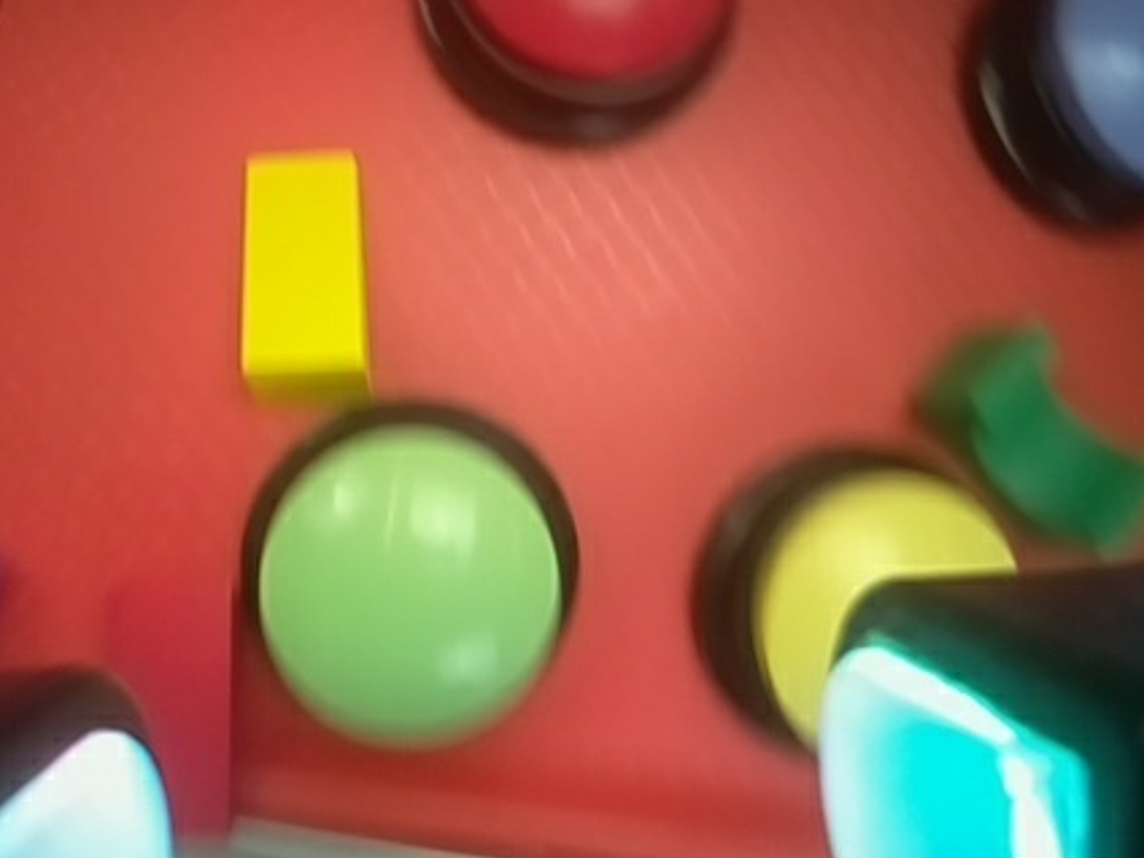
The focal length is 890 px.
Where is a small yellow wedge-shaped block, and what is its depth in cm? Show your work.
Position in the image: (308, 330)
Edges: (304, 155), (304, 400)
Size in the image = 400 − 155 = 245 px
True size ≈ 6.4 cm
Depth = focal length × true size ÷ size in the image = 890 × 6.4 ÷ 245 = 23.2 cm
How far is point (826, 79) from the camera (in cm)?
25.3
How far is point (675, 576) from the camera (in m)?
0.24
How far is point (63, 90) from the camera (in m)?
0.23
